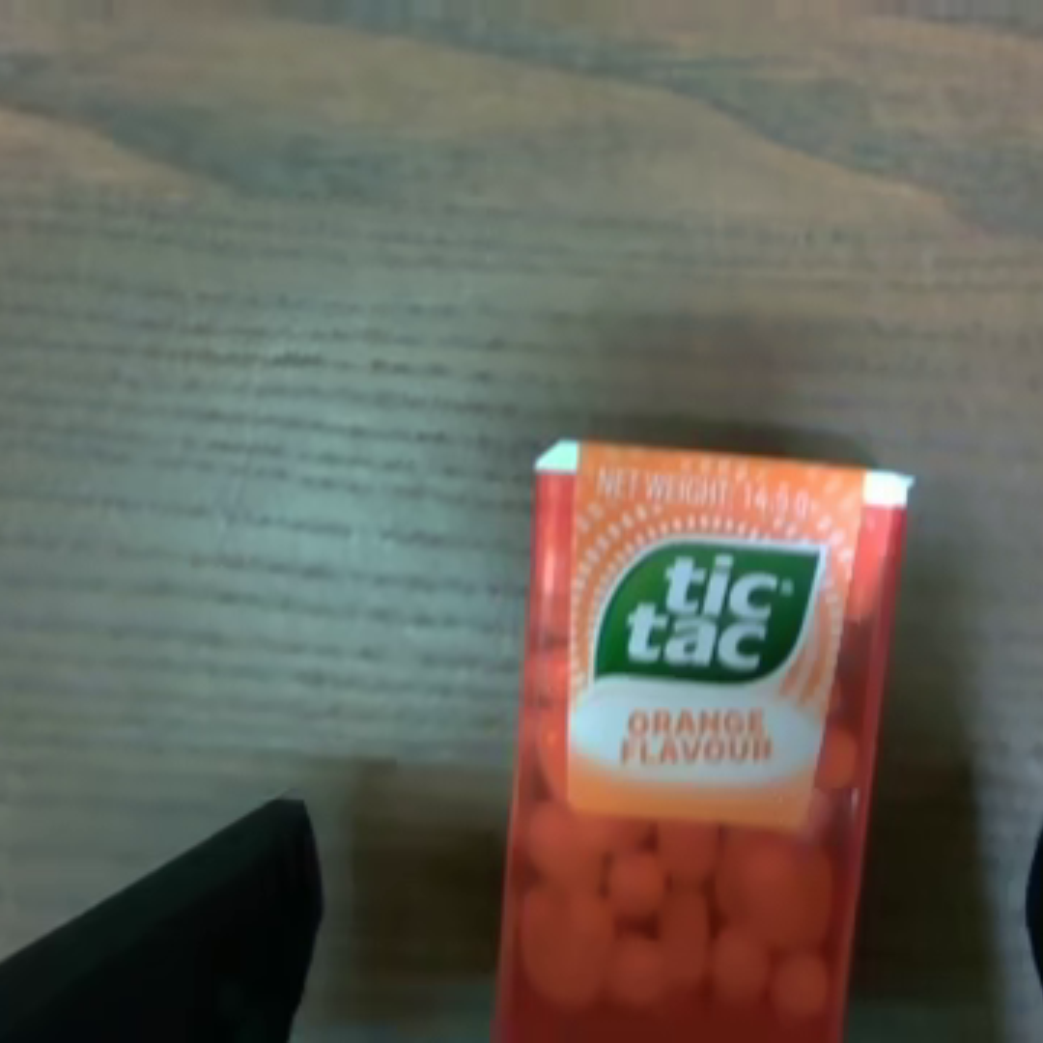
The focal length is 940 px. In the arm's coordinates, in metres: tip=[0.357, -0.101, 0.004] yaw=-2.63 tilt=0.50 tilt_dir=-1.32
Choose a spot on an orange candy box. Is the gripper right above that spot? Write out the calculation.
Orange candy box: at (696, 740)
Spot straight below the gripper: (657, 871)
Error right in the image ≈ 0.003 m
Error up in the image ≈ 0.016 m
Image right, in the arm's axes = (cos(yaw), sin(yaw)) = (cos(-2.63), sin(-2.63)) = (-0.872, -0.490)
Image up, in the arm's axes = (-sin(yaw), cos(yaw)) = (0.490, -0.872)
Move = error right · image right + error up · image up = 0.003 · (-0.872, -0.490) + 0.016 · (0.490, -0.872) = (0.005, -0.015) m
Target = tip + move = (0.357, -0.101) + (0.005, -0.015) = (0.362, -0.116) m
Length of the move = √(0.005² + (-0.015)²) = 0.016 m
Lined up (within 0.02 m)? 0.016 < 0.02, so yes
